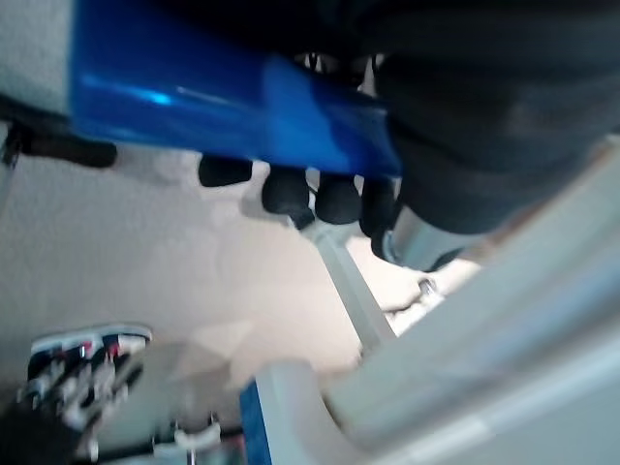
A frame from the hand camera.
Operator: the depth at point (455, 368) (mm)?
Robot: 142 mm
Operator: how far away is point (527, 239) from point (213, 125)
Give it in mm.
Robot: 124 mm
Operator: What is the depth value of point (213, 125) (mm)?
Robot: 71 mm
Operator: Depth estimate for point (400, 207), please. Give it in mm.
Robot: 72 mm
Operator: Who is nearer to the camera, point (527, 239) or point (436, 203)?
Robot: point (436, 203)
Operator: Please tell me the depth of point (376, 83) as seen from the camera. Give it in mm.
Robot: 63 mm
